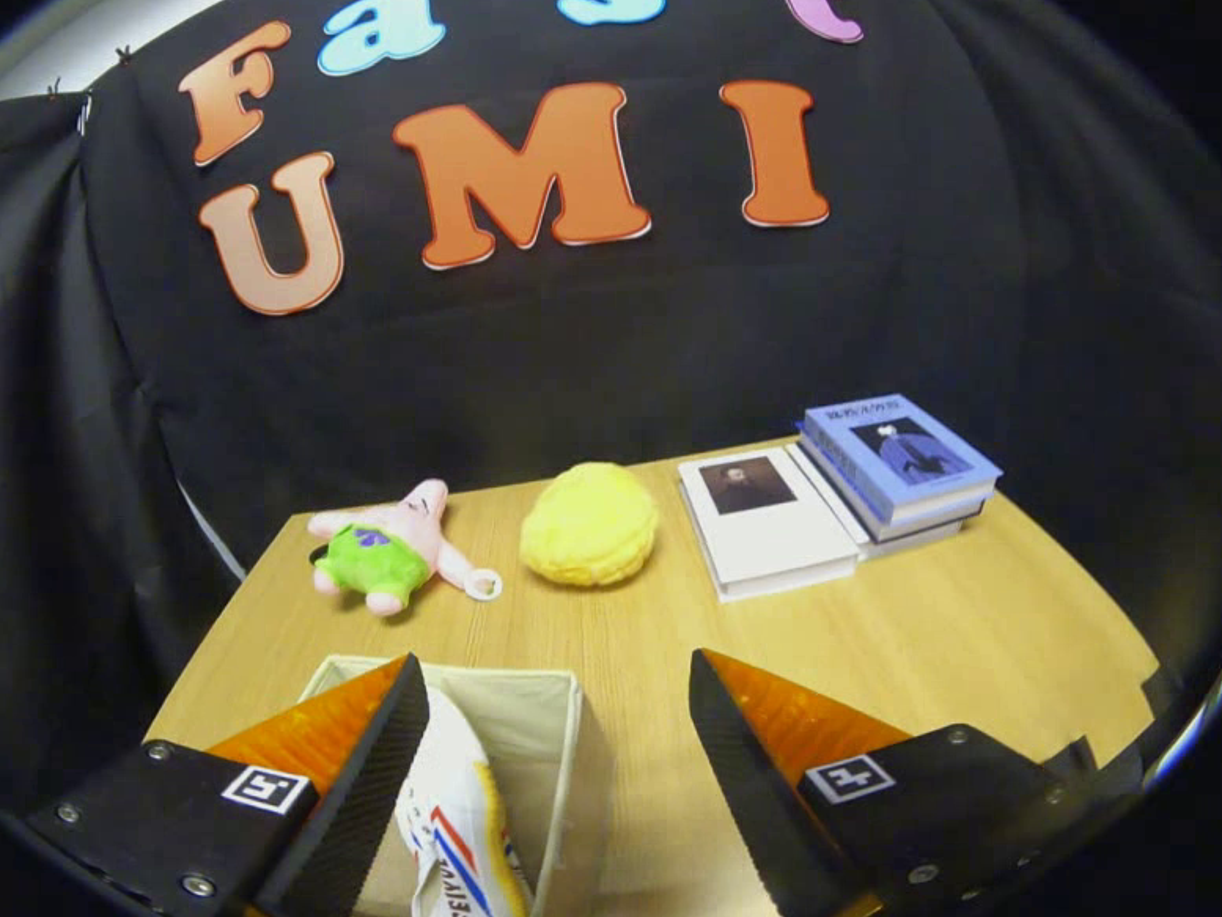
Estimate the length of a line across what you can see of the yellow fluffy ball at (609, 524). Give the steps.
Physical span ≈ 14.4 cm
Opposite edges: (522, 524), (656, 524)
Span in the image = 656 - 522 = 134 px
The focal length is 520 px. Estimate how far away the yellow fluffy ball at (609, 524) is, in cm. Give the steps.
Depth = focal length × physical span / span in the image = 520 × 14.4 / 134 = 55.9 cm
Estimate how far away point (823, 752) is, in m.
0.080
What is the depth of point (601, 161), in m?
0.652
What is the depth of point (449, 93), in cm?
60.2
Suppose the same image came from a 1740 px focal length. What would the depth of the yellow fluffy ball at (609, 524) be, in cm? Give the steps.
Depth = focal length × physical span / span in the image = 1740 × 14.4 / 134 = 187.0 cm
